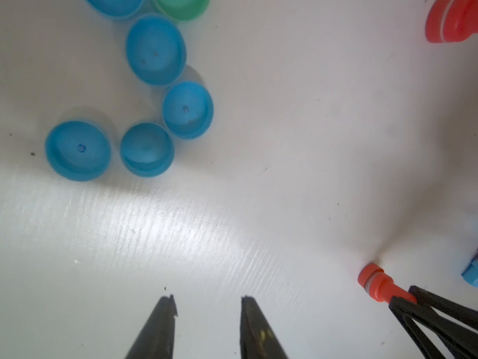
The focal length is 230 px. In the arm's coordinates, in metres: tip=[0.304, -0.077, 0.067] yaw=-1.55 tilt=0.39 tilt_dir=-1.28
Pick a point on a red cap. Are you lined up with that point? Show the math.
Red cap: at (471, 11)
Going straight down, the gripper lands at: (175, 234)
Error right in the image ≈ 0.173 m
Error up in the image ≈ 0.118 m
Image right, in the arm's axes = (cos(yaw), sin(yaw)) = (cos(-1.55), sin(-1.55)) = (0.021, -1.000)
Image up, in the arm's axes = (-sin(yaw), cos(yaw)) = (1.000, 0.021)
Move = error right × image right + error up × image up = 0.173 × (0.021, -1.000) + 0.118 × (1.000, 0.021) = (0.122, -0.171) m
Goal = tip + move = (0.304, -0.077) + (0.122, -0.171) = (0.426, -0.248) m
Length of the move = √(0.122² + (-0.171)²) = 0.210 m
Lined up (within 0.02 m)? 0.210 ≥ 0.02, so no
